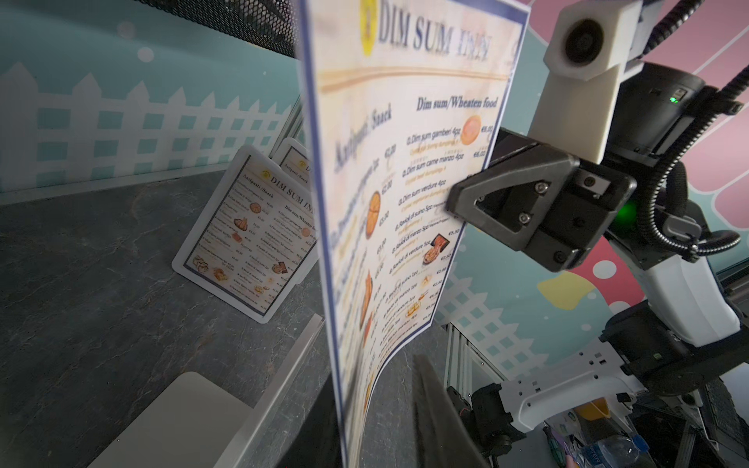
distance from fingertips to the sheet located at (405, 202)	6.7 centimetres
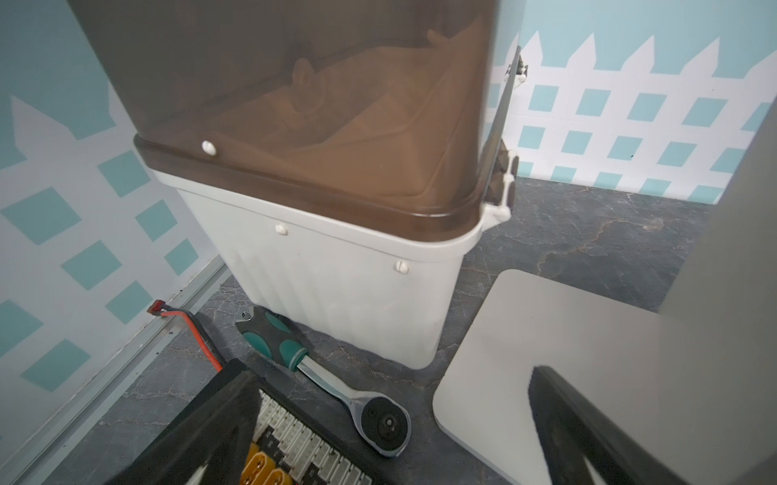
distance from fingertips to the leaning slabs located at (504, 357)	13.8 centimetres
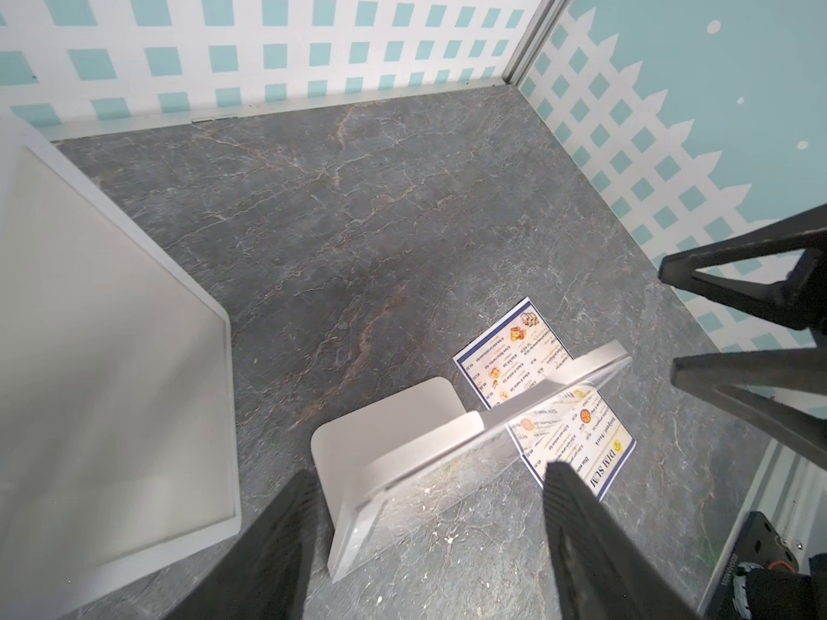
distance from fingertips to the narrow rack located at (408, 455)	4.7 centimetres
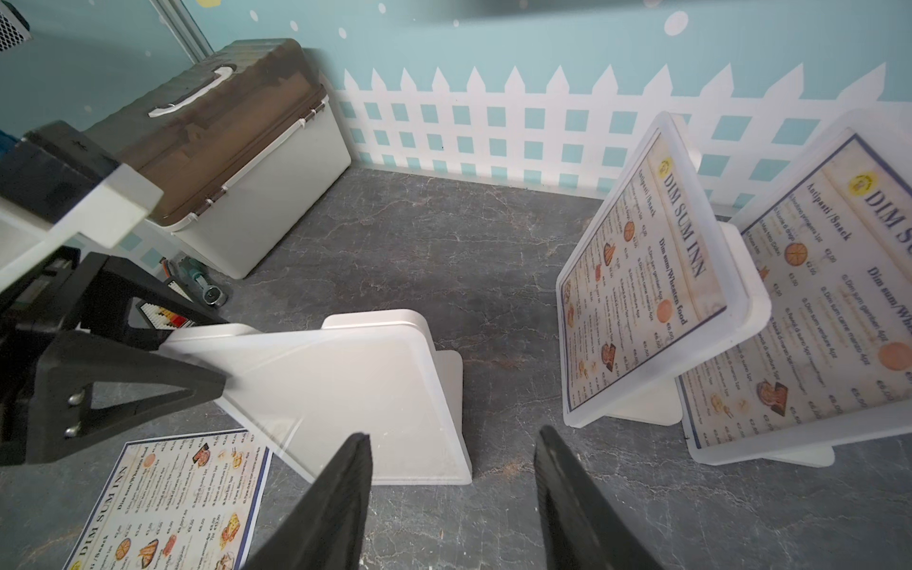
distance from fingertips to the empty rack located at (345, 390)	13.0 centimetres
